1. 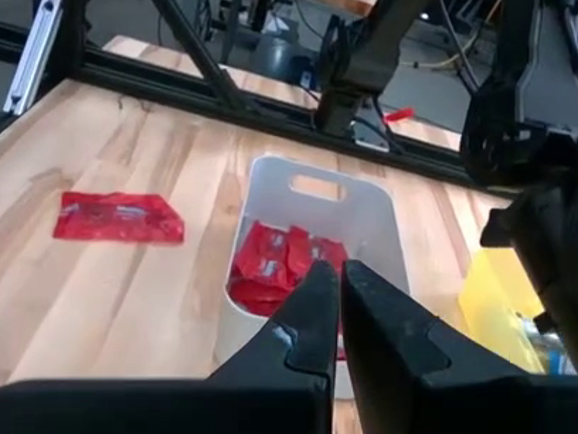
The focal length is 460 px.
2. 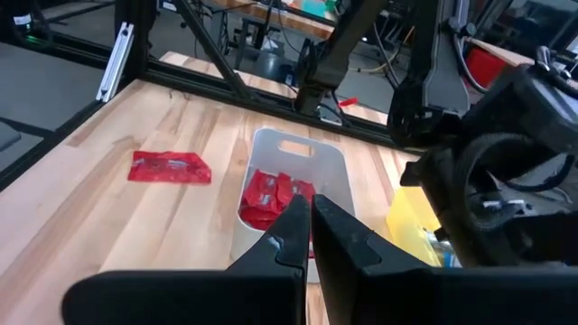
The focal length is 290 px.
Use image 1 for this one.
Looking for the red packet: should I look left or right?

left

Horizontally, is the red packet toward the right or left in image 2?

left

